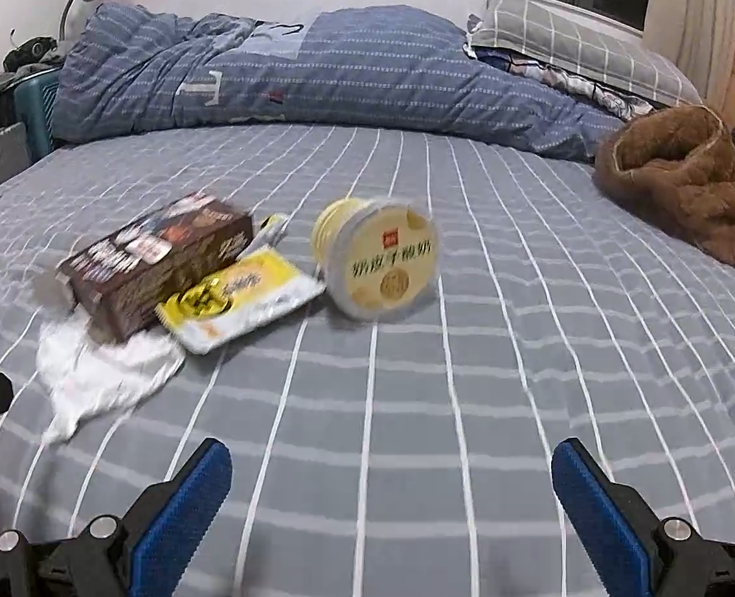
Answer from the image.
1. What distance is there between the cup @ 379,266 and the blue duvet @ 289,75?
72.1 cm.
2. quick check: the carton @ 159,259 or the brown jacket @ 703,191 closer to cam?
The carton.
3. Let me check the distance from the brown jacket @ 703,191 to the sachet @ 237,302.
66.1 cm.
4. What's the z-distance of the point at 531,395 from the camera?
22.8 cm.
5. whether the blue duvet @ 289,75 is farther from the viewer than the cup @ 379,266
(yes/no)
Yes.
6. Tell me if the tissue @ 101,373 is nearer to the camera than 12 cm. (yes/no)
No.
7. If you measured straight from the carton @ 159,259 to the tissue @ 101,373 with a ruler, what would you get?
8.8 cm.
